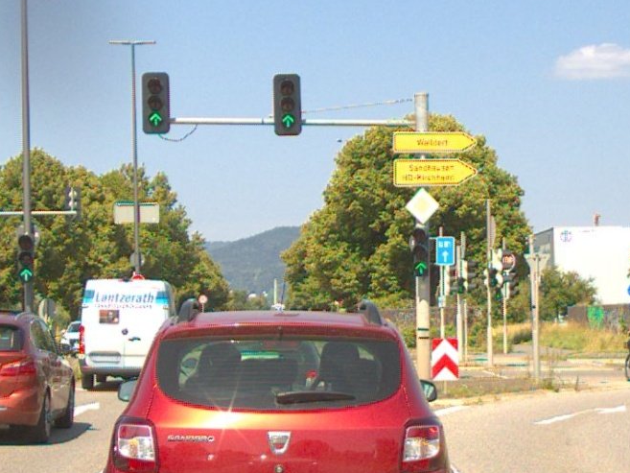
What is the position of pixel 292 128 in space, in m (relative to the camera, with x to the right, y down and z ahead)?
(-0.53, -2.46, 37.13)

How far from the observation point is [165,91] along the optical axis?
37.1 metres

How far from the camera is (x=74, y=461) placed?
1647 cm

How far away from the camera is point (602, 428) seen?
71.8ft

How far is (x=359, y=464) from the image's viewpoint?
7058 millimetres

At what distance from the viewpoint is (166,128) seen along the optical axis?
37075 mm

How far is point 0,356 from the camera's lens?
60.1ft

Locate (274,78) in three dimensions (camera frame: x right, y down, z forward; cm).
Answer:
(-96, -360, 3722)

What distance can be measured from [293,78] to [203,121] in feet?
7.89

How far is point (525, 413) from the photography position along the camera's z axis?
25.2 meters

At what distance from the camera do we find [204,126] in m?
37.4

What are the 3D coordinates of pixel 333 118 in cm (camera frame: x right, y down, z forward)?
(44, -270, 3754)

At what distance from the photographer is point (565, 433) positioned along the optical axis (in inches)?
827
